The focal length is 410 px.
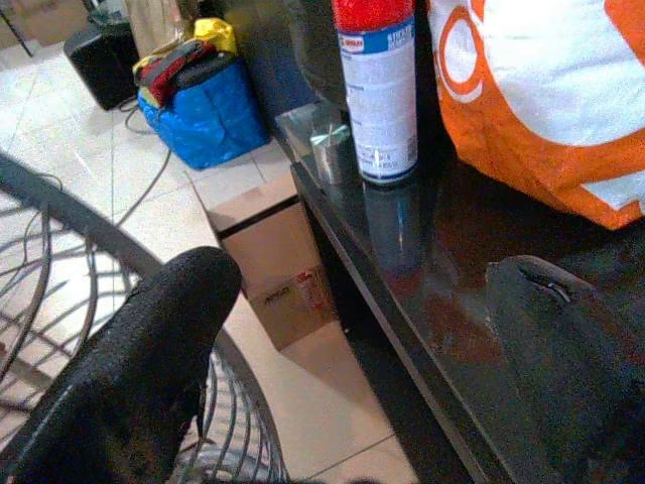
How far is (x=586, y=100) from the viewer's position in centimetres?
24.5

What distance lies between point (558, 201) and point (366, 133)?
0.620 feet

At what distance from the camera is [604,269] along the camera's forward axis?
301 millimetres

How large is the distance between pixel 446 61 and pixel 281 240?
61.8cm

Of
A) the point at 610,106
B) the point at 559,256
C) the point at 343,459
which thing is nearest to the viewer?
the point at 610,106

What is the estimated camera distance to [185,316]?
0.076 meters

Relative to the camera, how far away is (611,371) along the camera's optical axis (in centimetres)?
6.2

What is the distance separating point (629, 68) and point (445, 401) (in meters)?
0.267

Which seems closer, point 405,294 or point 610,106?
point 610,106

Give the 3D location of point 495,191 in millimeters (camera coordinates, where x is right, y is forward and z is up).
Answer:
(163, 392, 48)

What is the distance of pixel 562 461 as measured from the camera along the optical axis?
0.069 metres

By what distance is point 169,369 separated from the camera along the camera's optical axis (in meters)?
0.069

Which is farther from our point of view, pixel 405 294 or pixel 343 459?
pixel 343 459

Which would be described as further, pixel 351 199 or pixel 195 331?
pixel 351 199

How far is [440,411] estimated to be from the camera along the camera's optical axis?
1.131 ft

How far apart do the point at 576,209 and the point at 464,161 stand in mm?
115

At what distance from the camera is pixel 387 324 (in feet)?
1.389

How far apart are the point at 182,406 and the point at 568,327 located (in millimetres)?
69

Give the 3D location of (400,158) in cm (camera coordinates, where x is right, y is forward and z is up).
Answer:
(7.9, 43.3, 8.7)

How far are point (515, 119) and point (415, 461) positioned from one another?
2.190 feet

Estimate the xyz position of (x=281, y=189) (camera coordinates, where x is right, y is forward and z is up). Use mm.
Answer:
(-117, 1100, 139)

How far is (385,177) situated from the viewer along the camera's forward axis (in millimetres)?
449

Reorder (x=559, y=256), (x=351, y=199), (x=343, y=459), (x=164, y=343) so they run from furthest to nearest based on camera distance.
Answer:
1. (x=343, y=459)
2. (x=351, y=199)
3. (x=559, y=256)
4. (x=164, y=343)
